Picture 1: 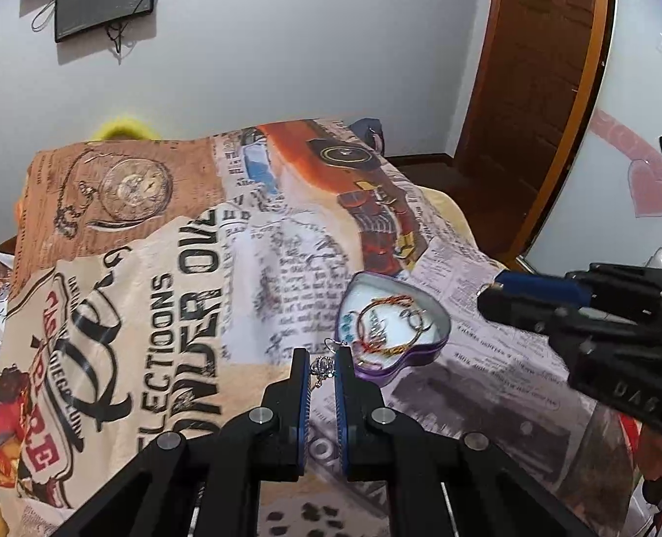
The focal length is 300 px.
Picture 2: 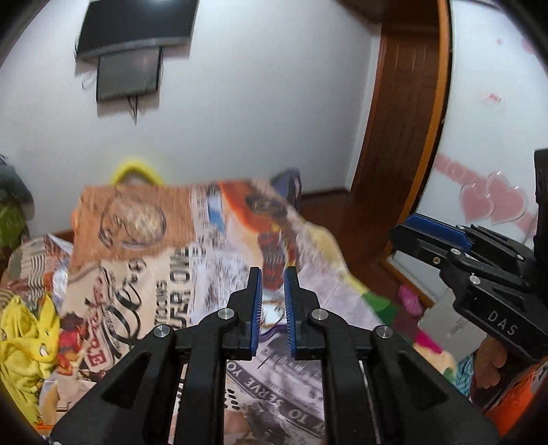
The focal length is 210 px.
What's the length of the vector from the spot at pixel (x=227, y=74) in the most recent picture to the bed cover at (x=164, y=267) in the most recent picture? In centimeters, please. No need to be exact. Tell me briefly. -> 127 cm
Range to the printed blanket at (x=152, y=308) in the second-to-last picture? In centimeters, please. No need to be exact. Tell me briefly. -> It's 24 cm away.
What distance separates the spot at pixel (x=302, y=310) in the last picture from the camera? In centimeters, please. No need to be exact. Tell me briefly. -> Roughly 8 cm from the viewpoint.
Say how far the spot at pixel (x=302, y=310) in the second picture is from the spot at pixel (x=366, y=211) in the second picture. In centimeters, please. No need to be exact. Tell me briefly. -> Best guess: 220 cm.
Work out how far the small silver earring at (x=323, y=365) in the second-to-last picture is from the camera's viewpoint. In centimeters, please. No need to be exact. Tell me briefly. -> 24 cm or so.
